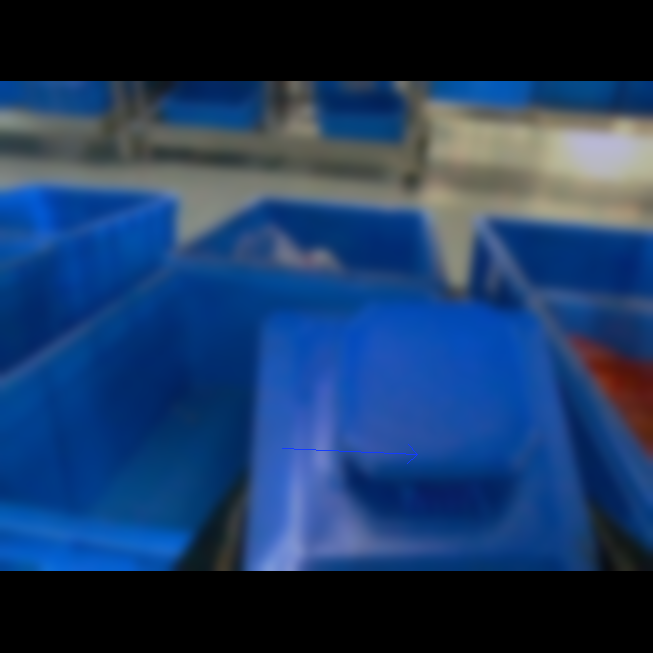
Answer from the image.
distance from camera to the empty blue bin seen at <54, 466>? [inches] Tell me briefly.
The empty blue bin seen at <54, 466> sits about 16.3 in away.
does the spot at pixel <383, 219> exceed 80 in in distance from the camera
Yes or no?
No
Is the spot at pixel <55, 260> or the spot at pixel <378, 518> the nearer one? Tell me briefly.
The spot at pixel <378, 518> is nearer.
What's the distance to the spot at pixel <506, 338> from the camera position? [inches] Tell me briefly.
Roughly 3.0 in from the viewpoint.
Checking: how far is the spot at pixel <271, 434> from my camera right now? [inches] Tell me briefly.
Its depth is about 2.8 in.
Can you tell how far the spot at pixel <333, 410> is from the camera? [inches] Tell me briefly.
I'd say 2.7 in.
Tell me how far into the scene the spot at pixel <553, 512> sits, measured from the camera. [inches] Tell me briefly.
Somewhere near 2.6 in.
